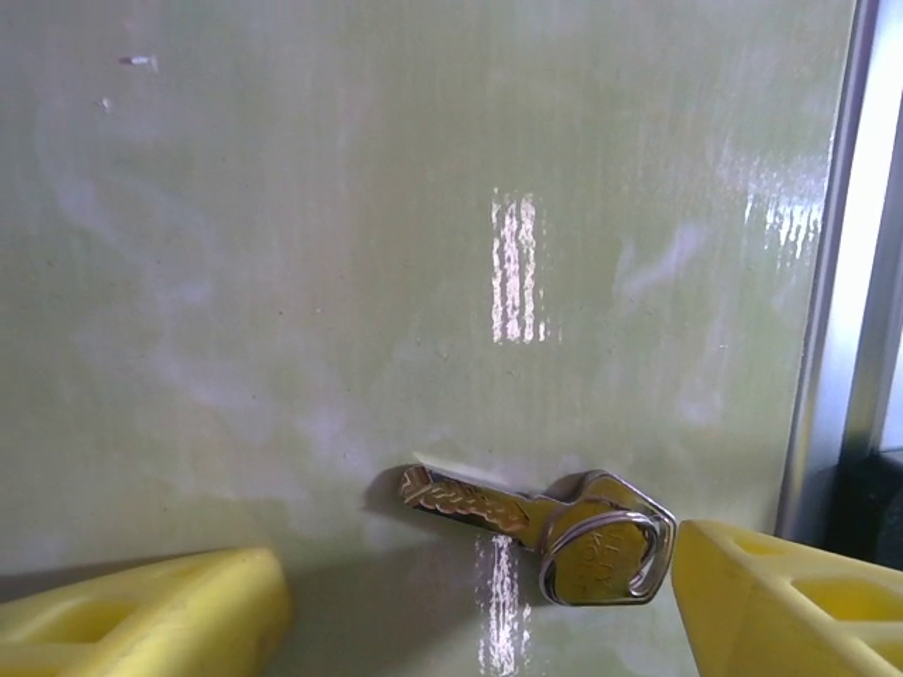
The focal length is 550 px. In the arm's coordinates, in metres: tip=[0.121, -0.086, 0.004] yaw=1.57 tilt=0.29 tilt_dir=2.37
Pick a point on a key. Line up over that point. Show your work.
Key: pixel (543, 526)
Going straight down, the gripper lands at: (463, 548)
Error right in the image ≈ 0.014 m
Error up in the image ≈ 0.004 m
Image right, in the arm's axes = (cos(yaw), sin(yaw)) = (cos(1.57), sin(1.57)) = (0.001, 1.000)
Image up, in the arm's axes = (-sin(yaw), cos(yaw)) = (-1.000, 0.001)
Move = error right × image right + error up × image up = 0.014 × (0.001, 1.000) + 0.004 × (-1.000, 0.001) = (-0.004, 0.014) m
Target = tip + move = (0.121, -0.086) + (-0.004, 0.014) = (0.117, -0.072) m
Distance to move = √((-0.004)² + 0.014²) = 0.015 m
Lined up to begin with (within 0.02 m)? 0.015 < 0.02, so yes
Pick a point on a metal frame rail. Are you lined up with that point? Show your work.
Metal frame rail: pixel (847, 282)
Going straight down, the gripper lands at: (463, 548)
Error right in the image ≈ 0.076 m
Error up in the image ≈ 0.042 m
Image right, in the arm's axes = (cos(yaw), sin(yaw)) = (cos(1.57), sin(1.57)) = (0.001, 1.000)
Image up, in the arm's axes = (-sin(yaw), cos(yaw)) = (-1.000, 0.001)
Move = error right × image right + error up × image up = 0.076 × (0.001, 1.000) + 0.042 × (-1.000, 0.001) = (-0.042, 0.076) m
Target = tip + move = (0.121, -0.086) + (-0.042, 0.076) = (0.079, -0.010) m
Distance to move = √((-0.042)² + 0.076²) = 0.087 m
Lined up (within 0.02 m)? 0.087 ≥ 0.02, so no
